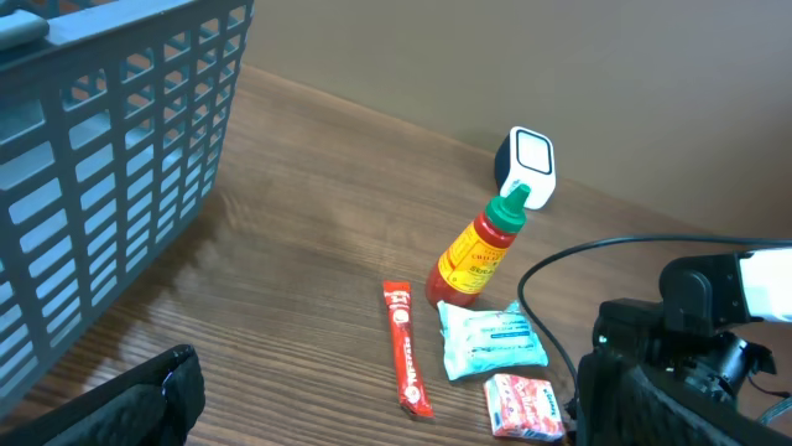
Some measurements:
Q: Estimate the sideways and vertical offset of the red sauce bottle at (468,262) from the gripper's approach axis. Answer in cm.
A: Right: 8 cm, down: 15 cm
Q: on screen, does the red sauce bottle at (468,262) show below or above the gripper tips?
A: Above
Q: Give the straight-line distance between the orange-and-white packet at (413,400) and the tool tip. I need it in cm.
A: 31 cm
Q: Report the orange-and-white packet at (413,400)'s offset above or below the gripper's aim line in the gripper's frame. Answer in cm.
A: Down: 24 cm
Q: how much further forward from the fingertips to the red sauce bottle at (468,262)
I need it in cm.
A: 30 cm
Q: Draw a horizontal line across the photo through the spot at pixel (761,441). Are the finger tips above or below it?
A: Above
